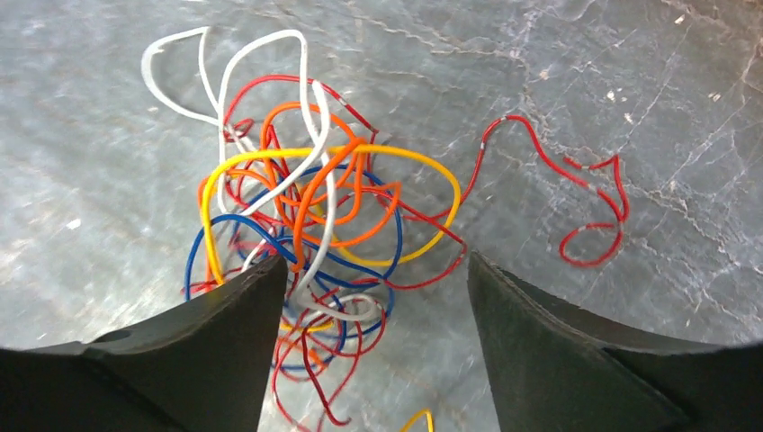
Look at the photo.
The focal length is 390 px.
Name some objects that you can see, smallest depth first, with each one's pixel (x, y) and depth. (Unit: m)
1. orange wire: [298, 234], 0.149 m
2. orange wire: [396, 186], 0.164 m
3. orange wire: [266, 126], 0.168 m
4. white wire: [376, 310], 0.172 m

